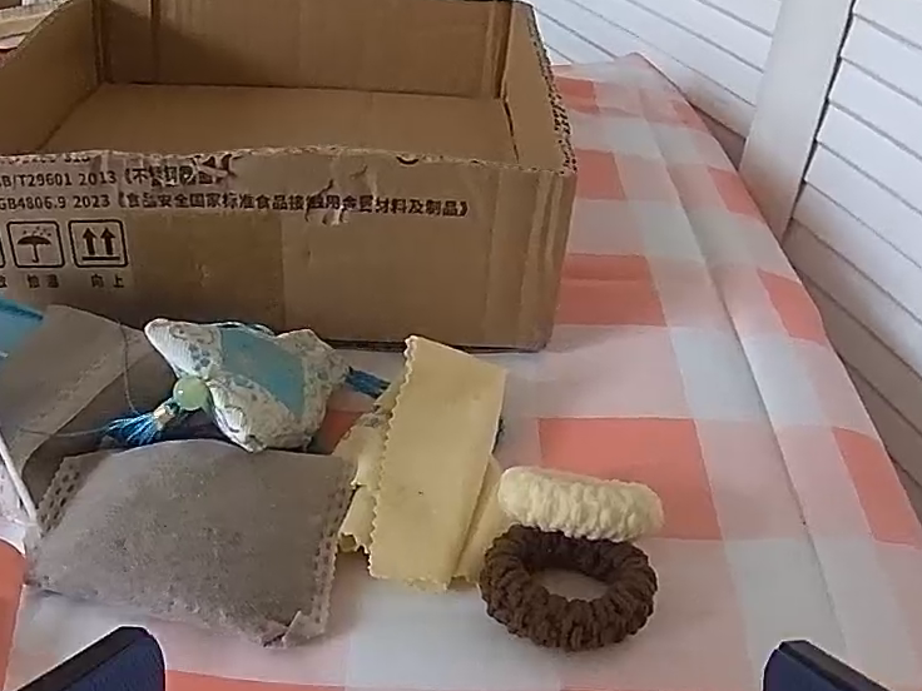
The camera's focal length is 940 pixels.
Question: Once the picture is given a quarter turn to the left, is the grey pouch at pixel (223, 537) positioned lower or higher than the brown scrunchie?
Answer: lower

Question: After mirroring the image horizontally, which of the two has the smaller x coordinate, the brown scrunchie or the grey pouch?
Answer: the brown scrunchie

